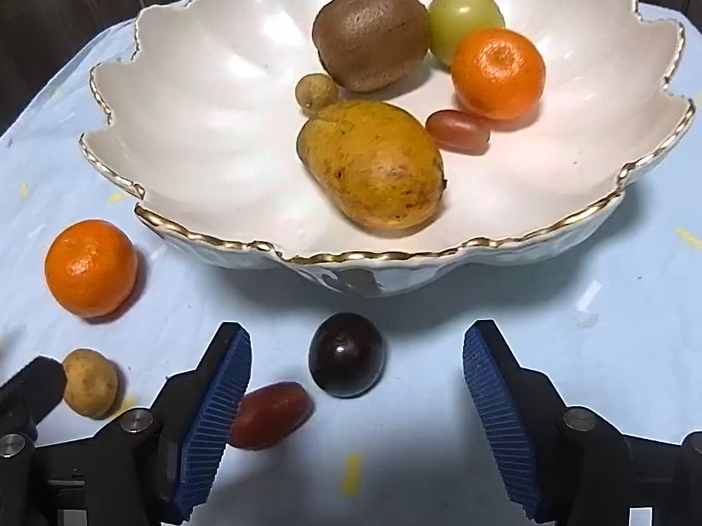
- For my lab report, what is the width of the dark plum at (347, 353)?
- Best guess: 26 millimetres.
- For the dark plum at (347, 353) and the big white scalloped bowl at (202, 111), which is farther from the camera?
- That's the big white scalloped bowl.
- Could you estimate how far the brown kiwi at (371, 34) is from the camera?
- About 216 millimetres.
